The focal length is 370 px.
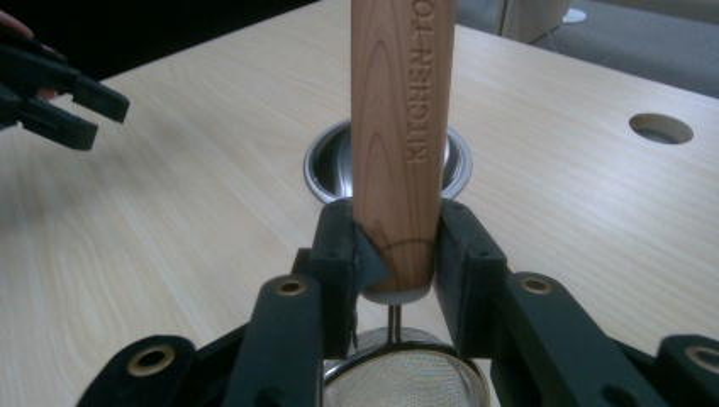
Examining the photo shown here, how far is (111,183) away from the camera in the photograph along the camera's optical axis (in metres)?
0.34

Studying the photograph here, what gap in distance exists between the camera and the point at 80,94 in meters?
0.31

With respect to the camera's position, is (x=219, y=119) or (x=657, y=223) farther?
(x=219, y=119)

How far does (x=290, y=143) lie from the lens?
0.36m

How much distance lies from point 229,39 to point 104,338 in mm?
458

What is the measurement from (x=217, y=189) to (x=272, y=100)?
14.4cm

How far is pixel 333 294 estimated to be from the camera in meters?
0.08

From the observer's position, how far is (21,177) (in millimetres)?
358

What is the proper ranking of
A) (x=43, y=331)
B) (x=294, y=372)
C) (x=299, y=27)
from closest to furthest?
(x=294, y=372) → (x=43, y=331) → (x=299, y=27)

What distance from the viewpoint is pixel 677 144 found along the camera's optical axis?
31.3 cm

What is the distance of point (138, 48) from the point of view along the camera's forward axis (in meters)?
0.79

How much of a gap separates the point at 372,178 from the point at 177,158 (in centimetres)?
32.8

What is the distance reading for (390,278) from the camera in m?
0.09

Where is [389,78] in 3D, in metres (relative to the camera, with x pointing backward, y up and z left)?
(-0.080, 0.027, -0.007)

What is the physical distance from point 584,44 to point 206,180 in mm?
2121

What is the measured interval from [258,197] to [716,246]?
1.083ft

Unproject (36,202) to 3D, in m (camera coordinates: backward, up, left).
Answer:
(-0.330, 0.000, 0.291)

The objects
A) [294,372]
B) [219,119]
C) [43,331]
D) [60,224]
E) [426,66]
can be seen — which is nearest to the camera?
[294,372]

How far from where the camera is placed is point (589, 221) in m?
0.27

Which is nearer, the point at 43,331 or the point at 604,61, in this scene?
the point at 43,331

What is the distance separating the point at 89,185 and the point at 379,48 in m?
0.37

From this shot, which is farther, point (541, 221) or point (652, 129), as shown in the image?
point (652, 129)

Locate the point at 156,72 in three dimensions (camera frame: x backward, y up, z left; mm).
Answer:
(-493, 177, 272)
